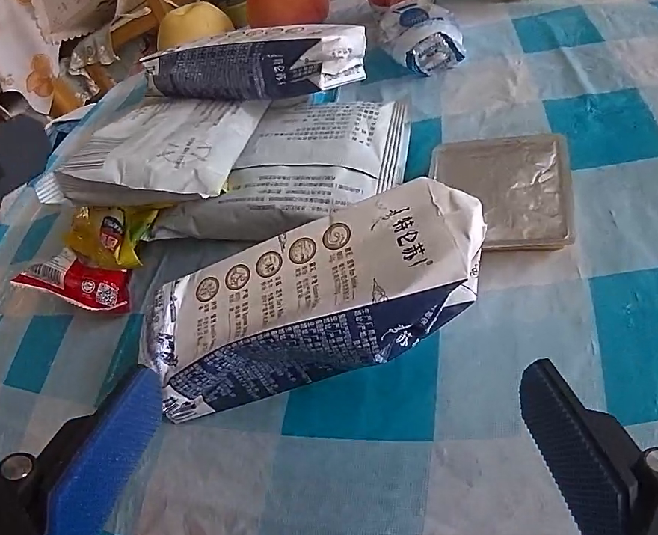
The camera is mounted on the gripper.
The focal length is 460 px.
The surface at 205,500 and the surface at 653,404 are 15.7 centimetres apart.
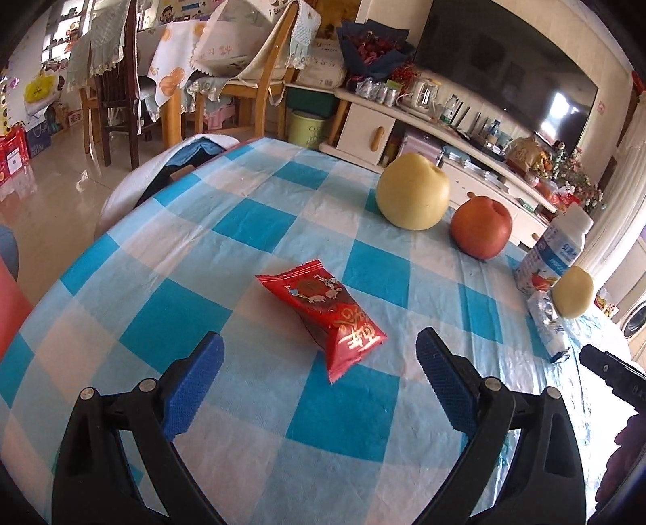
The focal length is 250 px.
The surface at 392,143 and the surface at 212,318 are 132.7 centimetres apart.
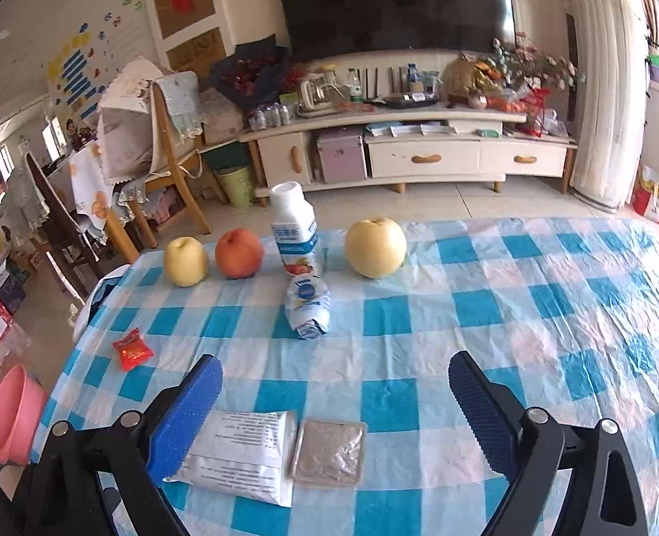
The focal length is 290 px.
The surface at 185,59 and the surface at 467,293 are 195.0 centimetres apart.
